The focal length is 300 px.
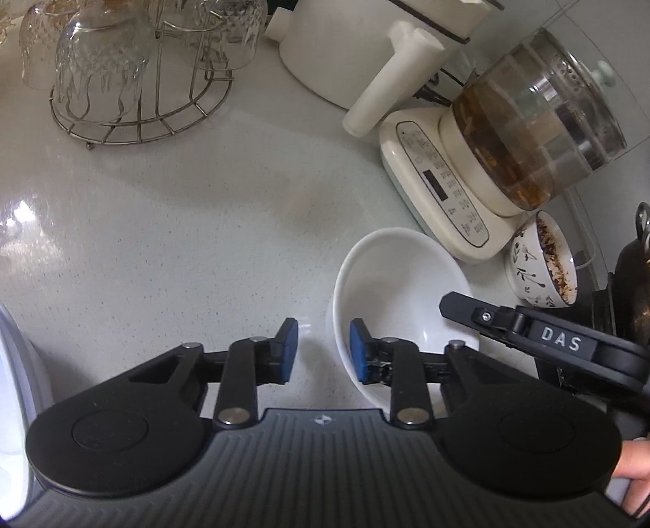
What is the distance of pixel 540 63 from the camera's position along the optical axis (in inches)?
6.71

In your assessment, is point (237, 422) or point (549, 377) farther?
point (549, 377)

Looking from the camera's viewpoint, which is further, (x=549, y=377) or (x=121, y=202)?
(x=549, y=377)

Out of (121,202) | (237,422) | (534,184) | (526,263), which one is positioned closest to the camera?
(237,422)

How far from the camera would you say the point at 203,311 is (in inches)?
6.37

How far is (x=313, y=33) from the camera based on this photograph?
21.6 centimetres

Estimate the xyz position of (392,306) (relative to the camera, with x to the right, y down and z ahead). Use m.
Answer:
(0.048, 0.036, 0.215)

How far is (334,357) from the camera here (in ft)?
0.616

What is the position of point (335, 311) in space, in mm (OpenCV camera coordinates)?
(5, 26, 147)

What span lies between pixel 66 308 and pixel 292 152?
196mm

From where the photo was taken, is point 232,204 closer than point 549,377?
Yes

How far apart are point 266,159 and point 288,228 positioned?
5.8 centimetres

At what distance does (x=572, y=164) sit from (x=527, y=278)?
130 millimetres

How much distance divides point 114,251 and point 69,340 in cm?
5.9

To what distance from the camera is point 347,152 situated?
0.258 meters

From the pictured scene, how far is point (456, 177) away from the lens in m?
0.267

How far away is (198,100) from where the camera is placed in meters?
0.206

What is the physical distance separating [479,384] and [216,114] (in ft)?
0.787

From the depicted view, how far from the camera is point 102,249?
0.472 feet

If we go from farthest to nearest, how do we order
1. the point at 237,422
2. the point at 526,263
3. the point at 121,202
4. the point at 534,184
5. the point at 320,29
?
1. the point at 526,263
2. the point at 534,184
3. the point at 320,29
4. the point at 121,202
5. the point at 237,422

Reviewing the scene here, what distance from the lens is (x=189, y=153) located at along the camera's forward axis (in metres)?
0.190

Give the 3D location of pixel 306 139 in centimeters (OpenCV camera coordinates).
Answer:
(-1.6, -9.7, 24.2)

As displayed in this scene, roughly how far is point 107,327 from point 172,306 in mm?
42
